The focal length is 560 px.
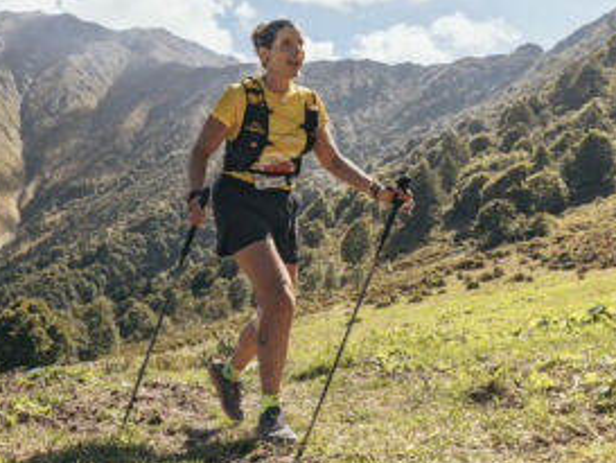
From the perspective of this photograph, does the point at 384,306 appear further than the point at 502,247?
No

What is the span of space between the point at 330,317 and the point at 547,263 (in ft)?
61.1

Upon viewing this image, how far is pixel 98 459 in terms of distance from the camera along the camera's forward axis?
4.08 meters

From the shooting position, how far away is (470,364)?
917 centimetres

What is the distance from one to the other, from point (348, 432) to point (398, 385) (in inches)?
116

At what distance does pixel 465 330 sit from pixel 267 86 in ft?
37.2

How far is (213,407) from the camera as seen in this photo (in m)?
7.20

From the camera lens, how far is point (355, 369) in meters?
10.2

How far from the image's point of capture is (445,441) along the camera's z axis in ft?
16.8

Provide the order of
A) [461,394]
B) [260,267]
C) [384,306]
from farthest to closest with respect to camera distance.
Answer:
[384,306]
[461,394]
[260,267]

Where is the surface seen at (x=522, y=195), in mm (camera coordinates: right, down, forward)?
(25973, -4839, 82269)

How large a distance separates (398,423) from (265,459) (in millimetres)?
1737

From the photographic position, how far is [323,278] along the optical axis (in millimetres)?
74330

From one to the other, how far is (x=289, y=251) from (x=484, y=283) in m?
42.2

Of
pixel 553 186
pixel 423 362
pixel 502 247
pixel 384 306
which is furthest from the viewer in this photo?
pixel 553 186

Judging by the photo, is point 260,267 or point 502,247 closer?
point 260,267

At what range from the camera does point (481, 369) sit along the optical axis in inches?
337

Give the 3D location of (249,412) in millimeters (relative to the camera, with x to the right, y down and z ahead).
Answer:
(-805, 2291, 7228)

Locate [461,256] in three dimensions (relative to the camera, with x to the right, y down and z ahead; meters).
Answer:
(15.62, 2.62, 68.45)

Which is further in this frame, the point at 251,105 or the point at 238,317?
the point at 238,317

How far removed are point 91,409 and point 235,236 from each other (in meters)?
3.16

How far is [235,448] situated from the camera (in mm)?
4986

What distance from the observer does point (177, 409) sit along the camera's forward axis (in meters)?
6.87
